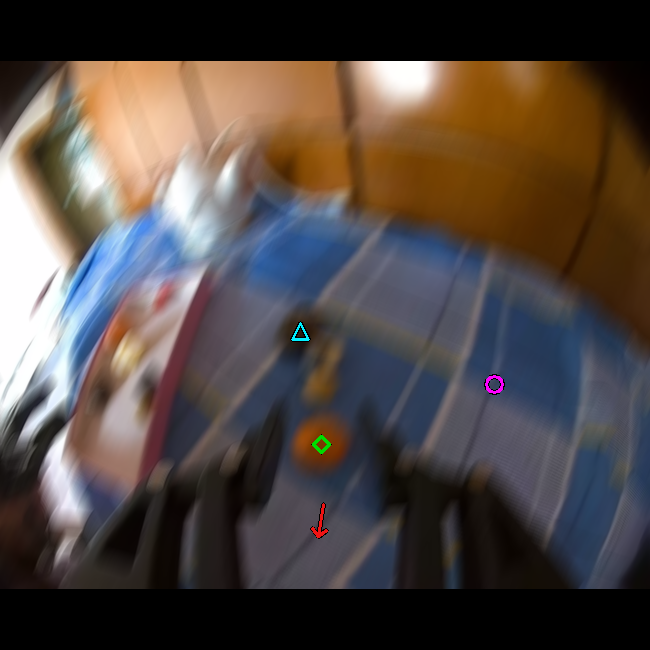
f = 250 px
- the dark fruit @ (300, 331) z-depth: 24 cm
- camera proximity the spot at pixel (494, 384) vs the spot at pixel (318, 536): the spot at pixel (318, 536)
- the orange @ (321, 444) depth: 17 cm
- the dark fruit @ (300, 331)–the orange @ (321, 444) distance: 11 cm
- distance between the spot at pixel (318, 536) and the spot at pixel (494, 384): 21 cm
